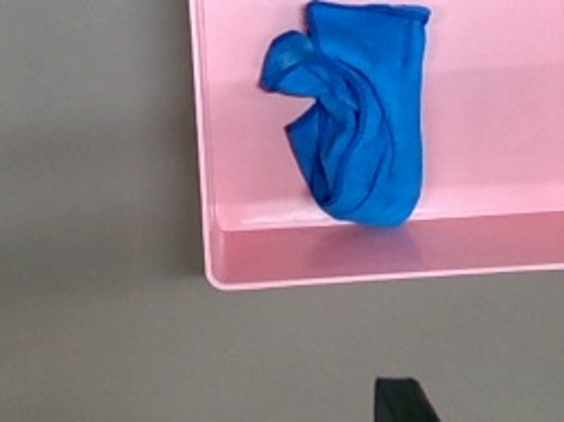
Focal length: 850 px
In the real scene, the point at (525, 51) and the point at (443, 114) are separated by 7.8 centimeters, point to point.
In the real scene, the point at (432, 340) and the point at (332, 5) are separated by 28.3 centimeters, point to point.
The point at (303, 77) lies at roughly 62.3 centimeters from the camera.
